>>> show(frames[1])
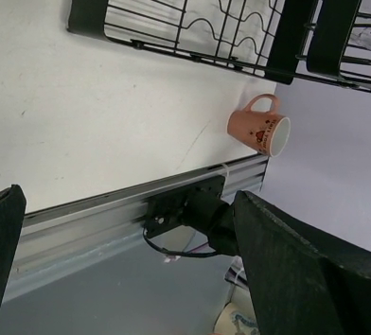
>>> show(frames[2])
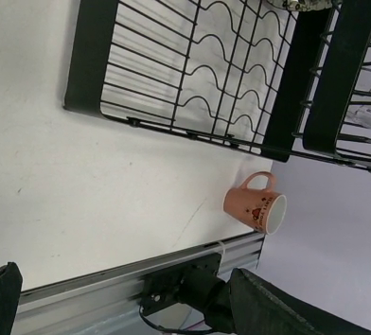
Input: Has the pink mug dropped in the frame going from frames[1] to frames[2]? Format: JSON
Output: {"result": "yes"}
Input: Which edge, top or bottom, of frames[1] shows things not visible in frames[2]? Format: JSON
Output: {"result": "bottom"}
